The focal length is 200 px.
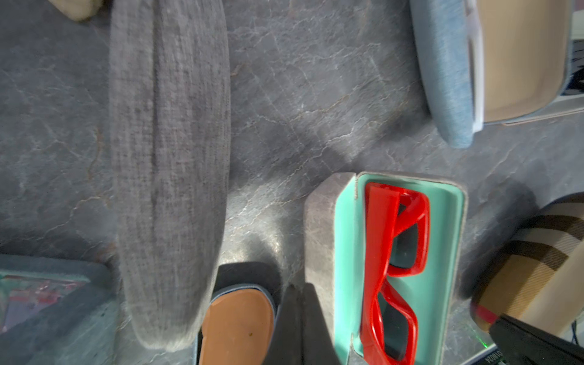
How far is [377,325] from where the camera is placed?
0.13 metres

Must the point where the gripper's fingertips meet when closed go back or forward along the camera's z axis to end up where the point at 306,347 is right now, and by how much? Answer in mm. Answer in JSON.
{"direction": "back", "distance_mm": 35}

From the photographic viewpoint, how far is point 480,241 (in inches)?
8.47

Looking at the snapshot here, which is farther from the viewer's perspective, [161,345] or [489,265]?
[489,265]

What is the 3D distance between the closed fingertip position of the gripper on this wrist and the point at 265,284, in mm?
76

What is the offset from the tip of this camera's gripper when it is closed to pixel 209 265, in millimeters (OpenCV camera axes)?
(-41, -12, 3)

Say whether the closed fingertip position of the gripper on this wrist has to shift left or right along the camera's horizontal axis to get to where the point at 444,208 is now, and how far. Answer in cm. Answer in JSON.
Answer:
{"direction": "right", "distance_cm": 8.5}

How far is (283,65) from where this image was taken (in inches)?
5.17

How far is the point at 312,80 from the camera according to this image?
0.452 ft

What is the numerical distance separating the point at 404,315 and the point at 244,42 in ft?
0.65

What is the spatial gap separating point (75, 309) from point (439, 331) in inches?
8.24

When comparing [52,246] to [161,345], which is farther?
[52,246]

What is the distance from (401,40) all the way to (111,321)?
0.811 feet

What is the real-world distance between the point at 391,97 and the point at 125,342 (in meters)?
0.25

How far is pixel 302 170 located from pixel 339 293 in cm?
7.7

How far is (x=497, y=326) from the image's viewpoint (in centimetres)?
11.5

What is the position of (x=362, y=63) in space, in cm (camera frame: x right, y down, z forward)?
(4.8, -7.6, 14.4)

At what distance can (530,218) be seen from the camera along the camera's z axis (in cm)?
22.2

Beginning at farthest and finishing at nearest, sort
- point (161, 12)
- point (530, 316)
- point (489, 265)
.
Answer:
point (489, 265) > point (530, 316) > point (161, 12)

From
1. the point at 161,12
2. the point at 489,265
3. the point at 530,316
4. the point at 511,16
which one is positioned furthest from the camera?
the point at 489,265

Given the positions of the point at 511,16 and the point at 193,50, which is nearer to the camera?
the point at 193,50

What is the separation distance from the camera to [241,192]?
0.465 feet

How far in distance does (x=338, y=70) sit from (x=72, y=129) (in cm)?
16.1

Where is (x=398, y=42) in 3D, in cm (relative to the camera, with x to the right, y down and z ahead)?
(7.5, -9.2, 14.7)

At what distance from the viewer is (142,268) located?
7.9cm

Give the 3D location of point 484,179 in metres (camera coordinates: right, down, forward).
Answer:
(0.185, 0.000, 0.198)

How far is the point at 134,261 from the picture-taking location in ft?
0.26
